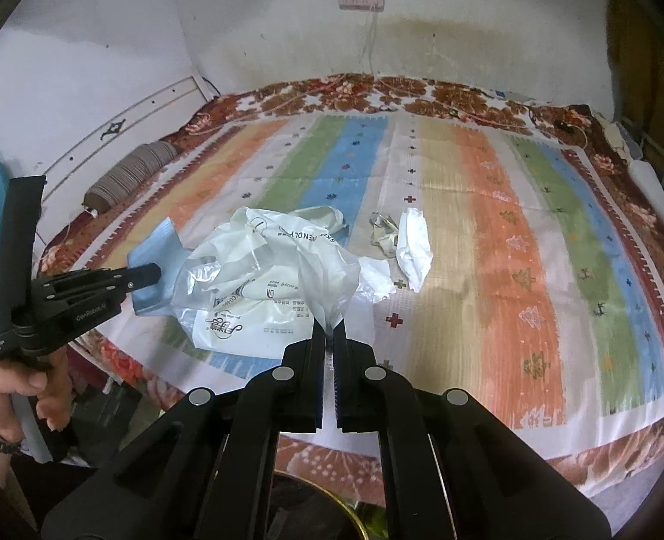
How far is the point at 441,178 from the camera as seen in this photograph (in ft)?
1.57

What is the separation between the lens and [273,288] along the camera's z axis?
148mm

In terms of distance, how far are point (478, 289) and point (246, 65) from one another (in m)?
1.38

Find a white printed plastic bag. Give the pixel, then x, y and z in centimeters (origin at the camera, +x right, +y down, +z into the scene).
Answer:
(268, 282), at (-3.6, 0.7, 14.9)

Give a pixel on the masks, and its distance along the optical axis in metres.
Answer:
(158,252), 0.198 metres

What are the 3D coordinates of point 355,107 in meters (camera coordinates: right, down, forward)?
(0.084, -0.564, 0.804)

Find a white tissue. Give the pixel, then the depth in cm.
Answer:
(413,247), 33.5 cm

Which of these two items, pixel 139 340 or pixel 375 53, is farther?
pixel 375 53

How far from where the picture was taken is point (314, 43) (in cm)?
84.4

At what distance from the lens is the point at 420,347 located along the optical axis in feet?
0.90

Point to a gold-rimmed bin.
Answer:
(320, 515)

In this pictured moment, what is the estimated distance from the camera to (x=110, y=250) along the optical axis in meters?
0.46

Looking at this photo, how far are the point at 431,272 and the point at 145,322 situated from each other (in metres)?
0.43

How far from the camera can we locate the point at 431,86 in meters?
0.80

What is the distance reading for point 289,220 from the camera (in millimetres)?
151

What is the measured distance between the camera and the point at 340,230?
41.5 cm

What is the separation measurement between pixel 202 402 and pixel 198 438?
1.4 centimetres

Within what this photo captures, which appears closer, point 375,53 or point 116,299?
point 116,299

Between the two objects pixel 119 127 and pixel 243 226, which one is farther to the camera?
pixel 119 127

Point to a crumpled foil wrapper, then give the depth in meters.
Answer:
[381,235], 0.389 meters

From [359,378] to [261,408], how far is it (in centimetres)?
3.3

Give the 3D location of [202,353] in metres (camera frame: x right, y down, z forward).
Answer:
(-0.163, 0.107, 0.295)
